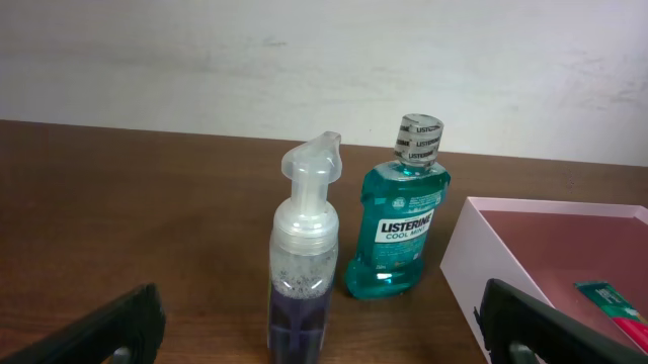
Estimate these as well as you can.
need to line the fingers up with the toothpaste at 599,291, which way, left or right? right
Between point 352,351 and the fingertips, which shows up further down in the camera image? point 352,351
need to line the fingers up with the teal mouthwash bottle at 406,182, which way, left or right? right
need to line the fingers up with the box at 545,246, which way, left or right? right
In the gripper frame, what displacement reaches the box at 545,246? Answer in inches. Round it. 9 right, 6 down and 8 forward
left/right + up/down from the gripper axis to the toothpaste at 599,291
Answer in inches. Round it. 11 right and 7 down
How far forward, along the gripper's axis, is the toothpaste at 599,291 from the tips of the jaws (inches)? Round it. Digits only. 7
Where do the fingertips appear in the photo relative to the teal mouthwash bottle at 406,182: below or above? below
